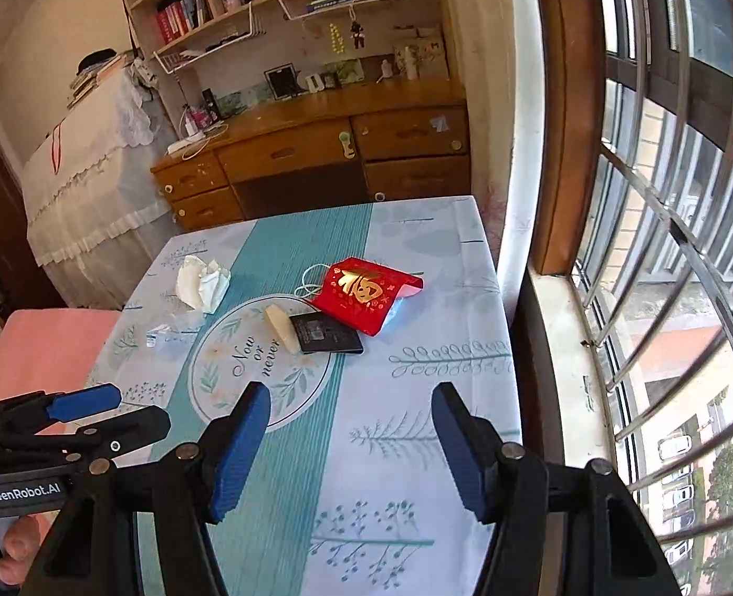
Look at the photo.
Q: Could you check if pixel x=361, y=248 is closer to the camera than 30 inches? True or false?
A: True.
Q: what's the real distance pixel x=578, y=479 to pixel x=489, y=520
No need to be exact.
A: 1 inch.
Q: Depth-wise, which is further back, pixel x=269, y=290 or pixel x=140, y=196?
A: Pixel x=140, y=196.
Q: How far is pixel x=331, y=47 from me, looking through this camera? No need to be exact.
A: 41 inches.
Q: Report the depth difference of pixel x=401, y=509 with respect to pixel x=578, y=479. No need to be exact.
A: 7 inches.
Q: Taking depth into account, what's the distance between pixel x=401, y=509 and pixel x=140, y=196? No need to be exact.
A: 57 inches.
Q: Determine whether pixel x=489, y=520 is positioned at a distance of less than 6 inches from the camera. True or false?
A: True.
